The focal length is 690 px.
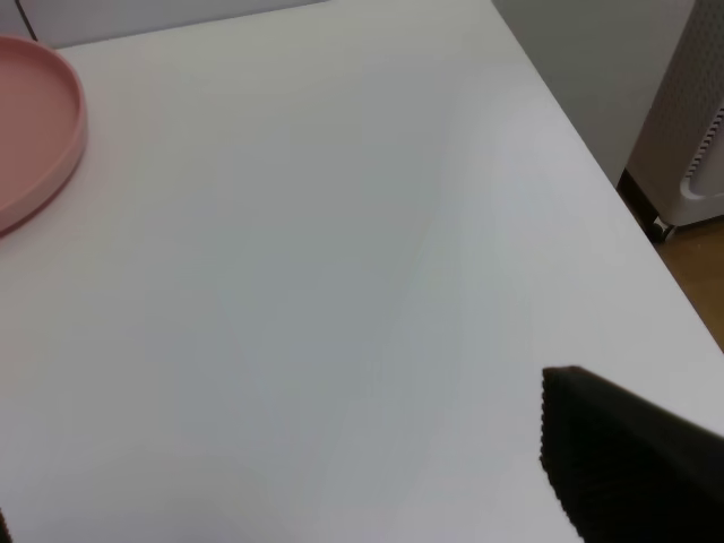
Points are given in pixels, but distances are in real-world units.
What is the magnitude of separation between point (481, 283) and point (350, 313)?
91 millimetres

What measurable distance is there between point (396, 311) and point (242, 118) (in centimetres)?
22.2

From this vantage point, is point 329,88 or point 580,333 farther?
point 329,88

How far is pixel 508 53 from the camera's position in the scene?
0.62m

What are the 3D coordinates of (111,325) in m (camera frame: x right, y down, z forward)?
(-0.157, 0.033, 0.431)

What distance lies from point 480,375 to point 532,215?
0.14 metres

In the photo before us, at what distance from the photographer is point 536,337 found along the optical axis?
43.5cm

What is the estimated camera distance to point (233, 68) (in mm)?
596

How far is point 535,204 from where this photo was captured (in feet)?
1.66

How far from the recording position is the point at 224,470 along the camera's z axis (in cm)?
37.6

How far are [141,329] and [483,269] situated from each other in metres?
0.23

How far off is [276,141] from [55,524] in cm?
30.8

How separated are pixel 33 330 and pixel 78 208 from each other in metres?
0.10

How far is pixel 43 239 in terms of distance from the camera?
472 mm

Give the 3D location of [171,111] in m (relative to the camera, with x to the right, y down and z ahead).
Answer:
(-0.155, -0.130, 0.558)

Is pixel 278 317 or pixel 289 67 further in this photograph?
pixel 289 67

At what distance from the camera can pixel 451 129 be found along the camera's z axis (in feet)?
1.82

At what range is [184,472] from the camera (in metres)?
0.37

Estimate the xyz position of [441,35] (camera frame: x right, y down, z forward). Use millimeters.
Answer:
(71, -218, 637)

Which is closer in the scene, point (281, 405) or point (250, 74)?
point (281, 405)

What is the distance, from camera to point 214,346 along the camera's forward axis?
42.4 centimetres
